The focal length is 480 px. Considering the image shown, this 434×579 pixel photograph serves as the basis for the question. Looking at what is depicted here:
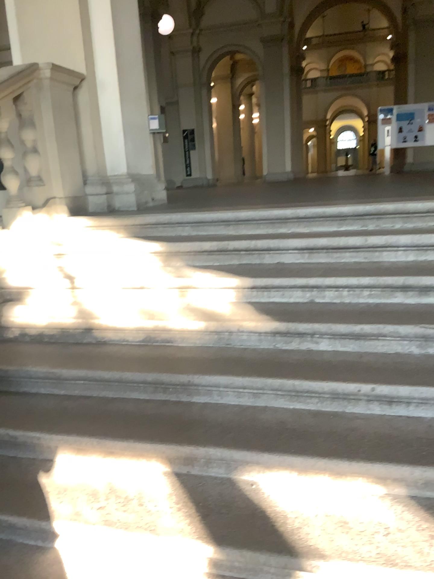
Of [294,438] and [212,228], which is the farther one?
[212,228]

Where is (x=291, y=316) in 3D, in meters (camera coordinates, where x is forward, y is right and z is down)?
(2.31, 0.36, 0.16)

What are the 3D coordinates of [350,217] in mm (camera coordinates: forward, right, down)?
(2807, 781, -384)

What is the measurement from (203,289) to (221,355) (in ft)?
1.58

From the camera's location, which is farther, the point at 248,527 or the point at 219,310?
the point at 219,310

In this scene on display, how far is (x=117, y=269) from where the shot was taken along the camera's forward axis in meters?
2.84

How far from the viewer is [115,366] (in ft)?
7.34

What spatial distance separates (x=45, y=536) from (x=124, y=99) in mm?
3213

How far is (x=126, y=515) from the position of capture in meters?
1.64

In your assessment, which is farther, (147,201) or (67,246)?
(147,201)

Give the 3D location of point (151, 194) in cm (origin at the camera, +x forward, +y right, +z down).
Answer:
(407, -54, -75)

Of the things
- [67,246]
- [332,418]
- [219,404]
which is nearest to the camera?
[332,418]

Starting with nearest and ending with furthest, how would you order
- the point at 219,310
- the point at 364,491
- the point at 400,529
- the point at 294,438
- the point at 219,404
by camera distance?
the point at 400,529 → the point at 364,491 → the point at 294,438 → the point at 219,404 → the point at 219,310

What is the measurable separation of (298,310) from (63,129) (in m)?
2.23

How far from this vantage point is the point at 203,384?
2066 mm

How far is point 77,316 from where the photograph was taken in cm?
257

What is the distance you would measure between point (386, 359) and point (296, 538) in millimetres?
860

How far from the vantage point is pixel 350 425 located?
183 centimetres

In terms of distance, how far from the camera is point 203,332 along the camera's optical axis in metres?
2.33

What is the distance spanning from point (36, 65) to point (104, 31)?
0.82 m

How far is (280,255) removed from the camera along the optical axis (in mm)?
2715

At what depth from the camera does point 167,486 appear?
5.73ft

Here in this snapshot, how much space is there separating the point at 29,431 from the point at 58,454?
15 centimetres
